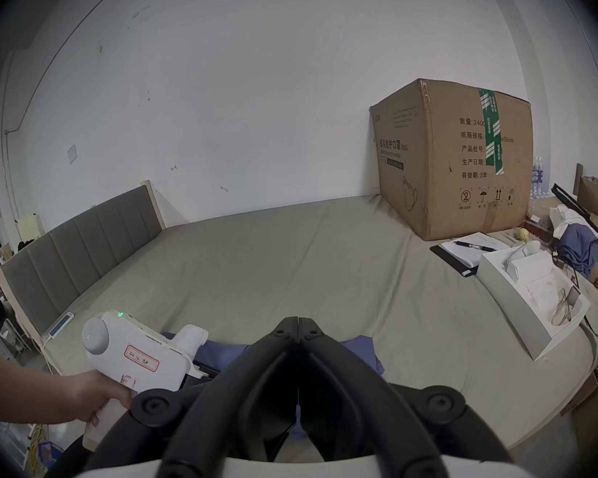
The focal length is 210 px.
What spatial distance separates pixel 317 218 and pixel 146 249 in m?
0.976

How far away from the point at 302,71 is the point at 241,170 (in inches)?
26.45

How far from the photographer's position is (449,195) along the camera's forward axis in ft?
1.687

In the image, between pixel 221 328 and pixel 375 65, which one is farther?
pixel 375 65

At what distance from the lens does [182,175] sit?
1177 millimetres

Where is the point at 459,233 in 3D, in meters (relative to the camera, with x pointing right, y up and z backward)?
(0.542, 0.015, -0.562)

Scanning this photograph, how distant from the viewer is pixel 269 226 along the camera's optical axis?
922 mm

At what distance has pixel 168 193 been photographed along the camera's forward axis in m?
1.237

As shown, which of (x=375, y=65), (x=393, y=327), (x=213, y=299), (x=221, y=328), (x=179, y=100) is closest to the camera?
(x=393, y=327)

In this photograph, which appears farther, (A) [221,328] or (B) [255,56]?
(B) [255,56]

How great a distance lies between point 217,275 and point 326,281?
0.349m

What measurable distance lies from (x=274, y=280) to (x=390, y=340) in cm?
33.4

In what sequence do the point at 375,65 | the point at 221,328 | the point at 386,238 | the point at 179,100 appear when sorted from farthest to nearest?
the point at 179,100 > the point at 375,65 > the point at 386,238 > the point at 221,328

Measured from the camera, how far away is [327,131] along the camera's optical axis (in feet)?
3.323

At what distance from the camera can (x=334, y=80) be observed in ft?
2.883

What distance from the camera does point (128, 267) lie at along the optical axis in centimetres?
78.9

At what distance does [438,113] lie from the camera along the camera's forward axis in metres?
0.415

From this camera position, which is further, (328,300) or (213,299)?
(213,299)

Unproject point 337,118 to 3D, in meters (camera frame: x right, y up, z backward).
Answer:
(0.209, 0.646, -0.975)

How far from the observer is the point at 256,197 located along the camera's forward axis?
1211 millimetres

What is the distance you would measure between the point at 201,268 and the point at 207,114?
3.030 feet

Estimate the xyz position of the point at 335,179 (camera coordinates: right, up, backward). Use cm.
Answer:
(21.0, 33.9, -112.5)

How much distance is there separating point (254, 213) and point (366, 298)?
87.2 centimetres
